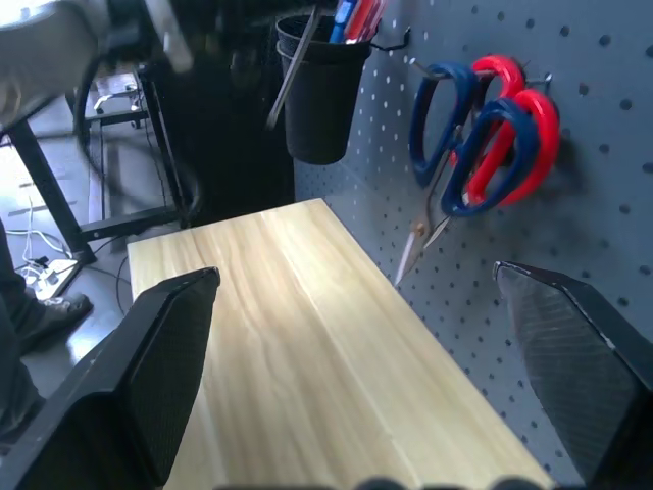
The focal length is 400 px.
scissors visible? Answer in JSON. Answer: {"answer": true}
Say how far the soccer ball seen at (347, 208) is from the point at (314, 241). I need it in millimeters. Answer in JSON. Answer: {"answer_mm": null}
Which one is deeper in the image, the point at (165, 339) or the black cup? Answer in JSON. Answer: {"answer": "black cup"}
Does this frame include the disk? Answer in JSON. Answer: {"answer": false}
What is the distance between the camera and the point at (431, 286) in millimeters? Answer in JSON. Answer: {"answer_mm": 407}
